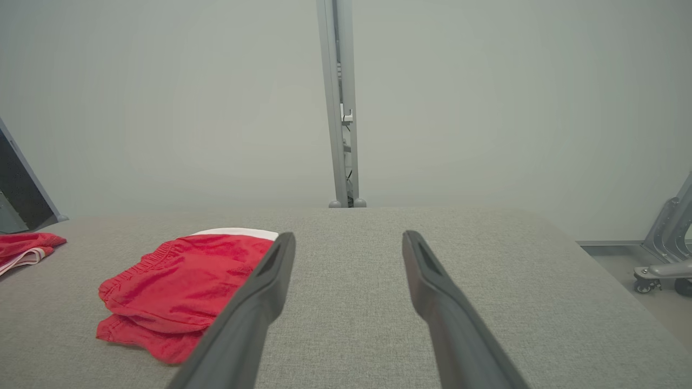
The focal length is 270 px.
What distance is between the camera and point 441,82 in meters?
0.643

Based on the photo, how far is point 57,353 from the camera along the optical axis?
0.267 meters

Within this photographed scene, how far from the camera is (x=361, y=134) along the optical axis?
0.726m

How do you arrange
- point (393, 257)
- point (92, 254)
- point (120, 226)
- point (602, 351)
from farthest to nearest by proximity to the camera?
point (120, 226) > point (92, 254) > point (393, 257) > point (602, 351)

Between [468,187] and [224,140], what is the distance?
2.334 feet

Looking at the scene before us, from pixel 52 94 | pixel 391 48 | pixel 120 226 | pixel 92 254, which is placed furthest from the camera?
pixel 52 94

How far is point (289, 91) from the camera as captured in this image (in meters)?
0.673

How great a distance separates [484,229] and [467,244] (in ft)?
0.200

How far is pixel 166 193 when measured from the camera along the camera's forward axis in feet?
2.730

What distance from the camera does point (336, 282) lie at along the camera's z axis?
0.327 metres

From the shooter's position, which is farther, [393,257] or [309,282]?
[393,257]

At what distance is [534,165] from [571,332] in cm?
60.9

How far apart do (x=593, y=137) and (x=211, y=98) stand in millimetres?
1004

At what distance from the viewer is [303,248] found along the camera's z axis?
393 millimetres

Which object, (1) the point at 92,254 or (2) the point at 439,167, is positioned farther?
(2) the point at 439,167

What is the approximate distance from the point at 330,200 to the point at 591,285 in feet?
2.071

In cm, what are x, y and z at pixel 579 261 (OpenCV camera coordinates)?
(32.2, 6.2, 35.4)

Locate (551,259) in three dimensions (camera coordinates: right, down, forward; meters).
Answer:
(0.283, 0.058, 0.358)

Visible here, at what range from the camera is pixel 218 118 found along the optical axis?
0.713 meters

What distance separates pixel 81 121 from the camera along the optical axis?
726 mm

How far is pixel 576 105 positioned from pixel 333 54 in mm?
615

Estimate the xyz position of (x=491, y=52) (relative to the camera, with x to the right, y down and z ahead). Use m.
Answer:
(0.339, -0.380, 0.602)

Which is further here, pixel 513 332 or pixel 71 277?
pixel 71 277
